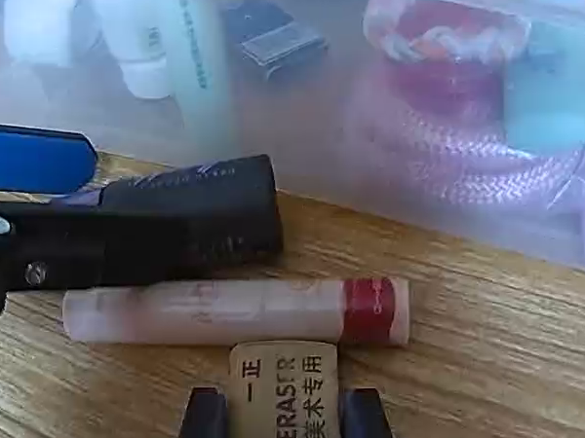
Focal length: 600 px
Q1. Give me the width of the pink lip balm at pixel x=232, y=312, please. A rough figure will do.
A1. 15 mm.

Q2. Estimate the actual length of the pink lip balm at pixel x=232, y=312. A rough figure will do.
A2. 82 mm.

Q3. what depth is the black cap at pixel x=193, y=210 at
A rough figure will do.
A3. 141 mm.

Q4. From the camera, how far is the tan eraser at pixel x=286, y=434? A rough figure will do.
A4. 119 mm.

